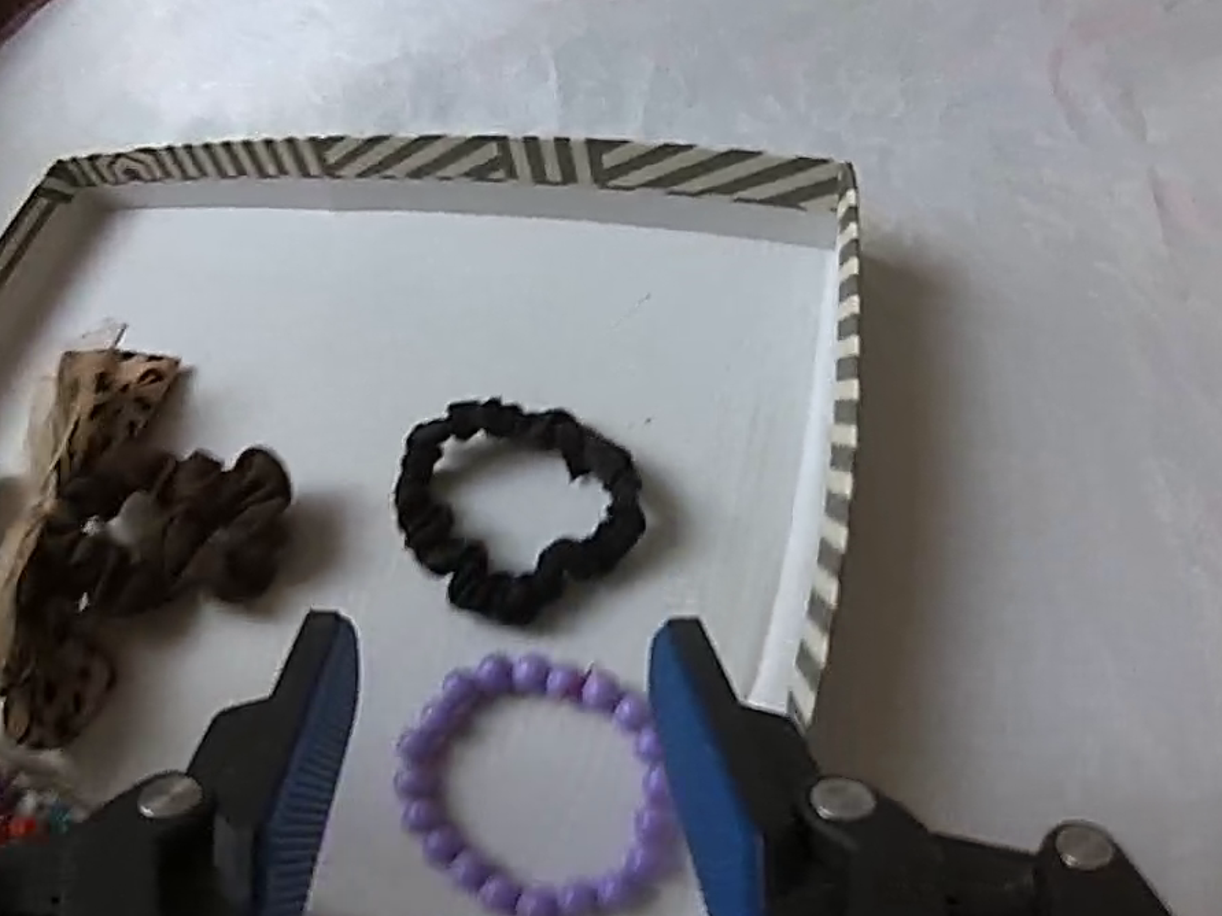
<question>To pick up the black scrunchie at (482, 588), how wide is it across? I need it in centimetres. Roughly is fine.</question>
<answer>6 centimetres</answer>
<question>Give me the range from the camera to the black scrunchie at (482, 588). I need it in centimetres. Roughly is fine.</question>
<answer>21 centimetres</answer>
